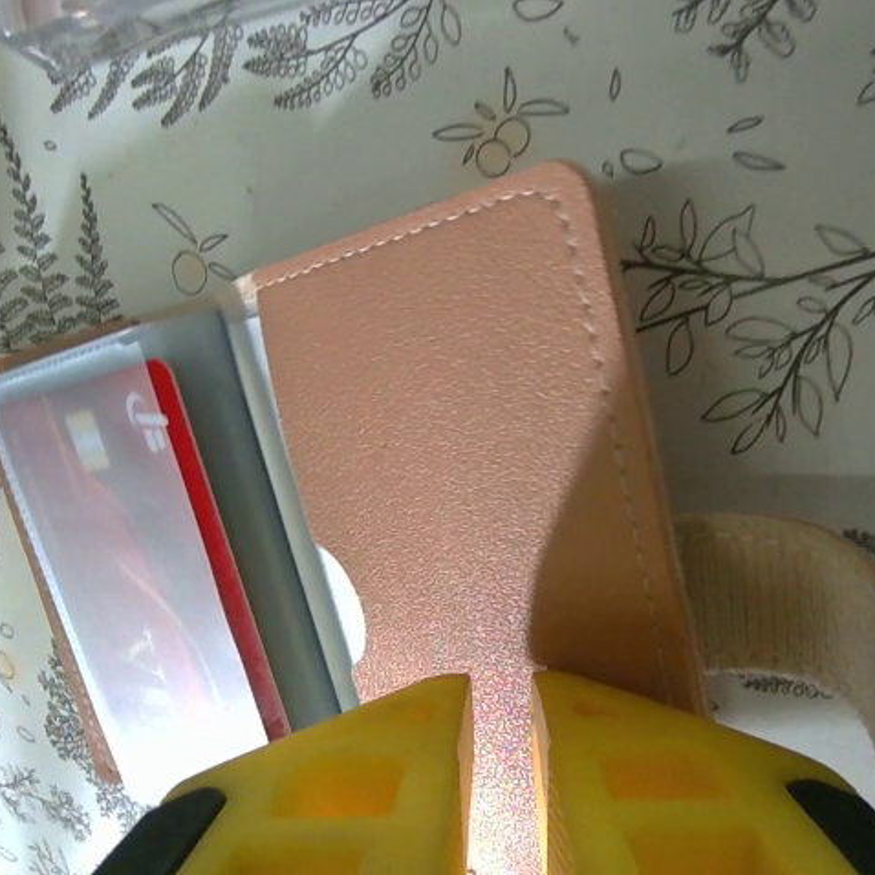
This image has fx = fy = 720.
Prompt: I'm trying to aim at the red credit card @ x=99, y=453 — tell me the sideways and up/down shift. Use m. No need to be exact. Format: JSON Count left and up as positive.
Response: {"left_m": 0.07, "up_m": 0.02}

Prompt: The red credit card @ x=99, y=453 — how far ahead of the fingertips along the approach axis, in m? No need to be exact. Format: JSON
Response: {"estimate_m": 0.04}

